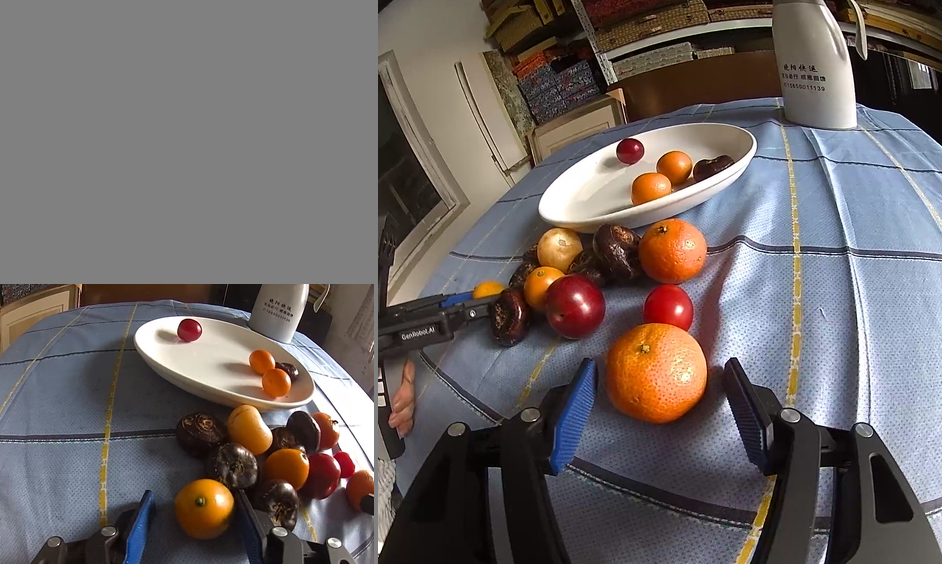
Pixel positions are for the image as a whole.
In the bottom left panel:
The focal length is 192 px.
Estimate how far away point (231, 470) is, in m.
0.13
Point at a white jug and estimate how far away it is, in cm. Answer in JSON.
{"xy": [283, 303], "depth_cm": 34.9}
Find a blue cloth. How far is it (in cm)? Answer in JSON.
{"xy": [42, 418], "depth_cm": 14.8}
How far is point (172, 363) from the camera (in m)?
0.23
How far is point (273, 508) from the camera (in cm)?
11.0
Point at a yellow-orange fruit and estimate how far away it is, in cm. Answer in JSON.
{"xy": [204, 508], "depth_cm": 9.6}
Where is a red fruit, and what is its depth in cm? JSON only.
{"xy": [190, 330], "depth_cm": 25.2}
